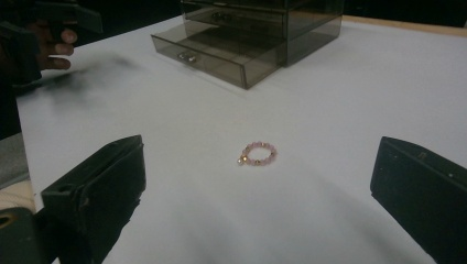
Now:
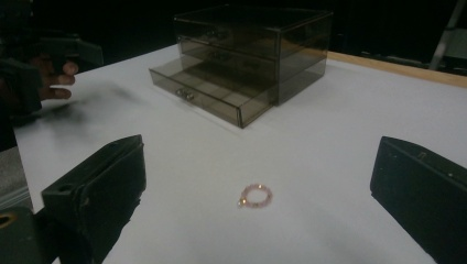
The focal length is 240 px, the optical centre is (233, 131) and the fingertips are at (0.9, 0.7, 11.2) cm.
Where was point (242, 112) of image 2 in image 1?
[247, 71]
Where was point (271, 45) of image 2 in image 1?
out of view
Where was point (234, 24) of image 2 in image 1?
out of view
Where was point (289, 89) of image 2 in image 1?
[299, 50]
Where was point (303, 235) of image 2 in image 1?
[306, 202]
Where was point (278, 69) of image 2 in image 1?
[286, 24]
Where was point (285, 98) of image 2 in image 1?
[295, 59]
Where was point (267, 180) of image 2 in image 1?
[271, 139]
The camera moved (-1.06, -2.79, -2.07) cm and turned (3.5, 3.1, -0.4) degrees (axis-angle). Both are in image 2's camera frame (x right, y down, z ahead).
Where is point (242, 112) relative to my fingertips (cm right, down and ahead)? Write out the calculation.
Match in image 1: (247, 71)
Lens distortion: small
Corrected for the turn = (247, 71) rotated by (-3.5, -3.1, 0.4) degrees = (234, 87)
Disparity in y = 87 - 112 = -25 px
Pixels from centre = 87 - 131 = -44 px
Depth = (focal length · move down - pixels from centre · move ahead) / disparity = (240 · (-2.79) - (-44) · (-2.07)) / (-25) = (-669.6 - 91.08) / (-25) = -760.68 / (-25) = 30.4 cm
Right of the camera = (x - centre x) · depth / focal length = (242 - 233) · 30.4 / 240 = 1.1 cm
Down from the camera = (y - centre y) · depth / focal length = (112 - 131) · 30.4 / 240 = -2.4 cm
Offset = (right, down, depth) - fingertips = (1.1, -2.4, 30.4) - (0.9, 0.7, 11.2) = (0.2, -3.1, 19.2) cm
Is that point where the fingertips would close? no
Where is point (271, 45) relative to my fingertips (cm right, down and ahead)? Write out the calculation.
Match in image 1: out of view, so can't triangulate
Estimated depth ≈ 30.1 cm
Right of the camera = (x - centre x) · depth / focal length = (271 - 233) · 30.1 / 240 = 4.8 cm
Down from the camera = (y - centre y) · depth / focal length = (45 - 131) · 30.1 / 240 = -10.8 cm
Offset = (right, down, depth) - fingertips = (4.8, -10.8, 30.1) - (0.9, 0.7, 11.2) = (3.9, -11.5, 18.9) cm
Is that point where the fingertips would close? no
